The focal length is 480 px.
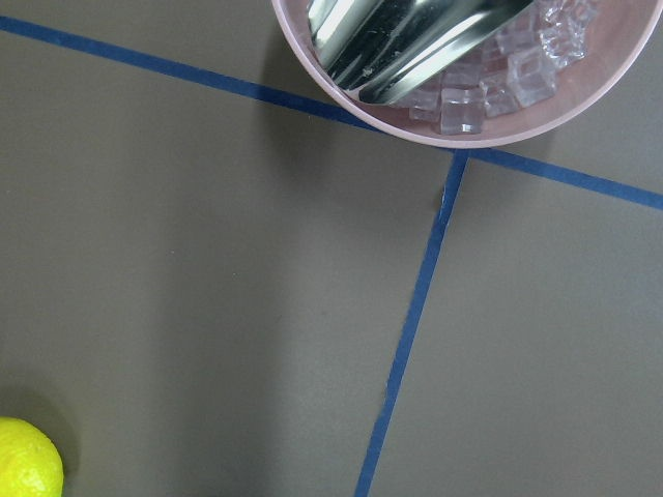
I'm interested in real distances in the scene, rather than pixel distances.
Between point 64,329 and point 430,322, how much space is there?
269 millimetres

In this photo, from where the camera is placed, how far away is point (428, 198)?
0.339 m

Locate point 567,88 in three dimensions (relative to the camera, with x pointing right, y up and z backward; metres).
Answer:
(0.131, 0.088, -0.266)

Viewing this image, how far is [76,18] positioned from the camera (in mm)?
331

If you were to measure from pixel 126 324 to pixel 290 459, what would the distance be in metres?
0.158

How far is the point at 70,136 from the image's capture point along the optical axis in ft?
1.113

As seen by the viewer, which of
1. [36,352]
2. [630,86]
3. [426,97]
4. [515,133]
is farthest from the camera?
[36,352]

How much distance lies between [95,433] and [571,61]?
41.1 centimetres

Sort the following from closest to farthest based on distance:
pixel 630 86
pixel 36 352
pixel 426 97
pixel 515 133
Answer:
pixel 515 133, pixel 426 97, pixel 630 86, pixel 36 352

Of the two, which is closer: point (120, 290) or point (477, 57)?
point (477, 57)

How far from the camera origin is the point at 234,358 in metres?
0.354

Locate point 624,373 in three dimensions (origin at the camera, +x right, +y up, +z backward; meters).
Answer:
(0.213, -0.092, -0.349)

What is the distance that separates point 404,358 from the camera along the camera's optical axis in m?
0.351

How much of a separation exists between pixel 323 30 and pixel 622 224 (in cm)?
24.5

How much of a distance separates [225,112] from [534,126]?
0.202 m

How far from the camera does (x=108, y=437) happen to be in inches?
14.23

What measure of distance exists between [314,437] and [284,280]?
121 millimetres

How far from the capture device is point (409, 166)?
13.25 inches

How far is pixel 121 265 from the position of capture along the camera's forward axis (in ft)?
1.143

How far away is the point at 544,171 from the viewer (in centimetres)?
33.5

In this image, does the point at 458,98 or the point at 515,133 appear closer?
the point at 515,133

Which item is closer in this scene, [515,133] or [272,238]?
[515,133]

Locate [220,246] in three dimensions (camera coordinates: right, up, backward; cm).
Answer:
(-8.1, 0.0, -34.6)
